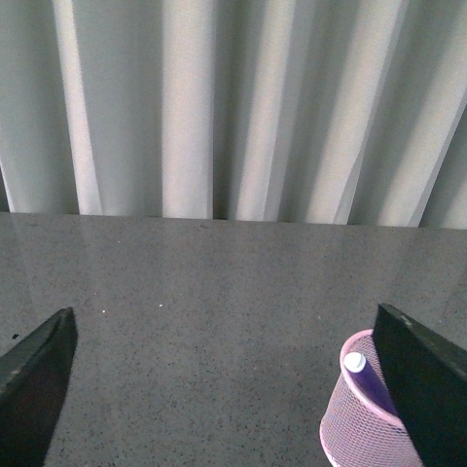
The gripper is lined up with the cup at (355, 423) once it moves 114 mm right and 183 mm down.
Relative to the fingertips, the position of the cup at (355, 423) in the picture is lower.
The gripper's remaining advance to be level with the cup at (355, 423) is 95 mm.
